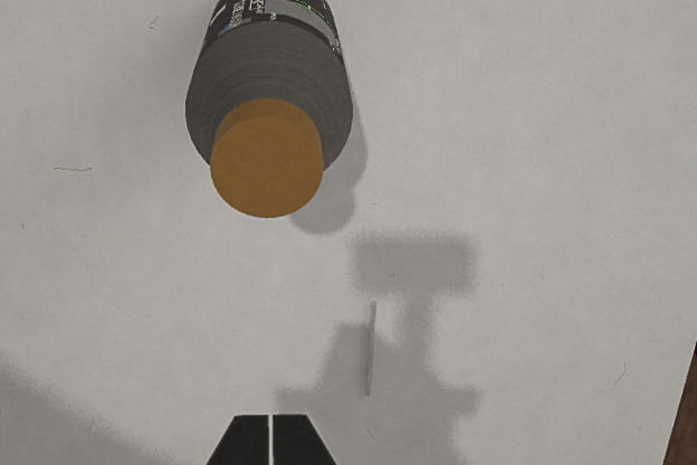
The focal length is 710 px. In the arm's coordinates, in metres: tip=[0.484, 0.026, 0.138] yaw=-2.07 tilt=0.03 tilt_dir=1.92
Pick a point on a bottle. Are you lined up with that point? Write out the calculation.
Bottle: at (269, 94)
Going straight down, the gripper lands at: (275, 214)
Gap right in the picture ≈ -0.001 m
Gap up in the picture ≈ 0.028 m
Picture right, in the arm's axes = (cos(yaw), sin(yaw)) = (cos(-2.07), sin(-2.07)) = (-0.479, -0.878)
Picture up, in the arm's axes = (-sin(yaw), cos(yaw)) = (0.878, -0.479)
Move = gap right × picture right + gap up × picture up = -0.001 × (-0.479, -0.878) + 0.028 × (0.878, -0.479) = (0.025, -0.013) m
Target = tip + move = (0.484, 0.026) + (0.025, -0.013) = (0.509, 0.013) m
Length of the move = √(0.025² + (-0.013)²) = 0.028 m
Lined up (within 0.02 m)? 0.028 ≥ 0.02, so no
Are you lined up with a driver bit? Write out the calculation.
Driver bit: at (371, 348)
Going straight down, the gripper lands at: (275, 214)
Gap right in the picture ≈ 0.049 m
Gap up in the picture ≈ -0.151 m
Picture right, in the arm's axes = (cos(yaw), sin(yaw)) = (cos(-2.07), sin(-2.07)) = (-0.479, -0.878)
Picture up, in the arm's axes = (-sin(yaw), cos(yaw)) = (0.878, -0.479)
Move = gap right × picture right + gap up × picture up = 0.049 × (-0.479, -0.878) + (-0.151) × (0.878, -0.479) = (-0.156, 0.029) m
Target = tip + move = (0.484, 0.026) + (-0.156, 0.029) = (0.328, 0.055) m
Length of the move = √((-0.156)² + 0.029²) = 0.159 m
Lined up (within 0.02 m)? 0.159 ≥ 0.02, so no
